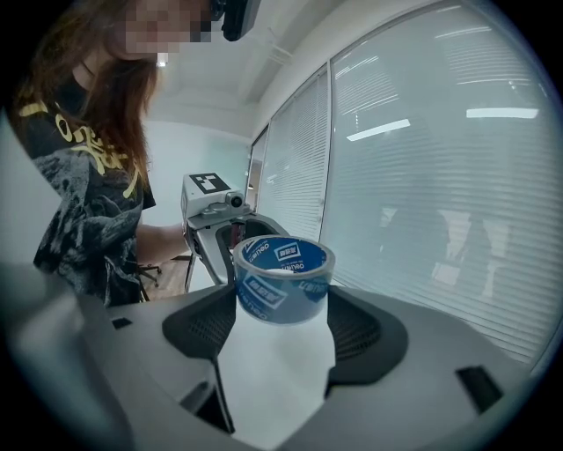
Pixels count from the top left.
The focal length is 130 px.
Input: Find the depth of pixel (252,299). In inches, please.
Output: 3.3 inches.
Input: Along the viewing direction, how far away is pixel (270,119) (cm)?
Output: 155.5 centimetres.
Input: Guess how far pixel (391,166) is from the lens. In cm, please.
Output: 40.8 centimetres.
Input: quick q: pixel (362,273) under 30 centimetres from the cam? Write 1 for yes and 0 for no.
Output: 0
